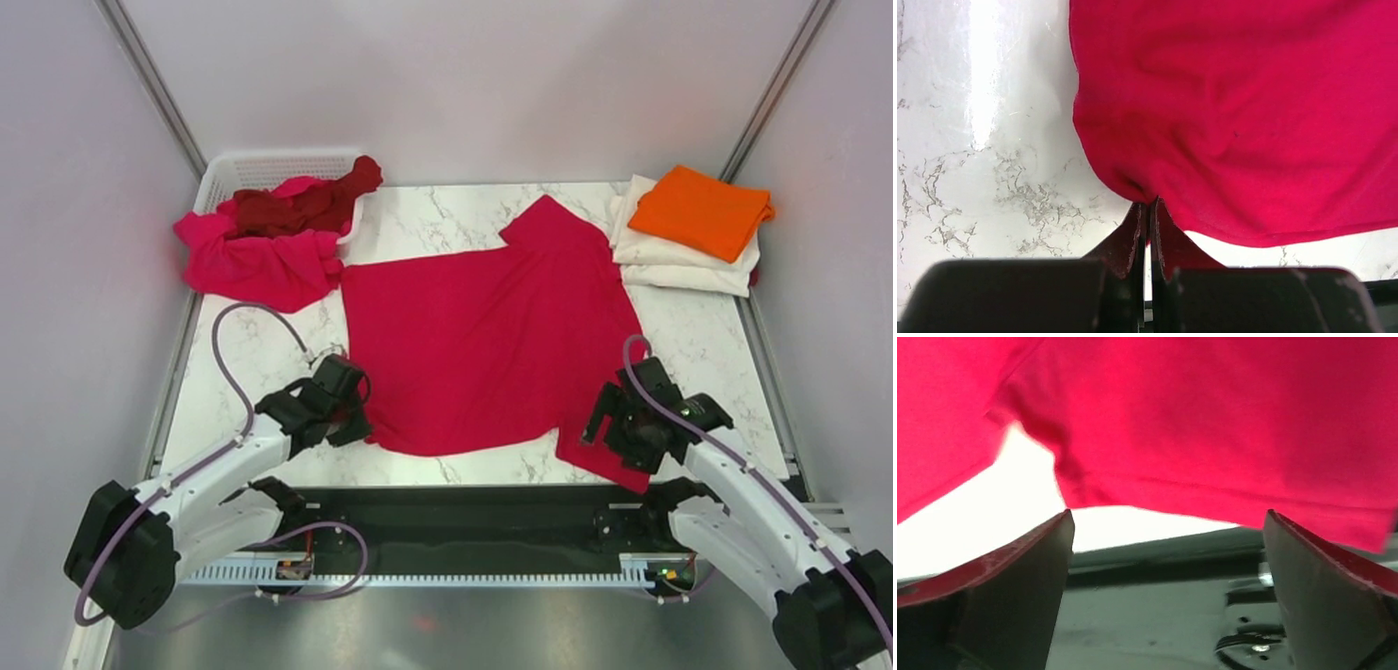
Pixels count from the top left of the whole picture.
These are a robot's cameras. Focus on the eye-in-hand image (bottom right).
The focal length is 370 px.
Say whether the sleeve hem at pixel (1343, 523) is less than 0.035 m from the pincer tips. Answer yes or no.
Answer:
no
